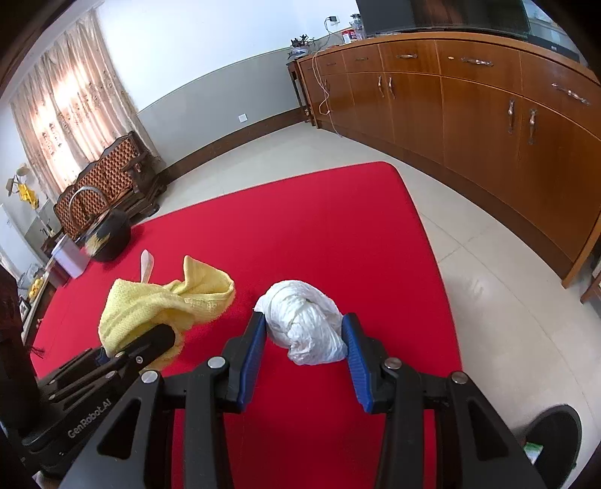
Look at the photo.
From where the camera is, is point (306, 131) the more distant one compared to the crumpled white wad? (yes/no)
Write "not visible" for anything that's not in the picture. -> Yes.
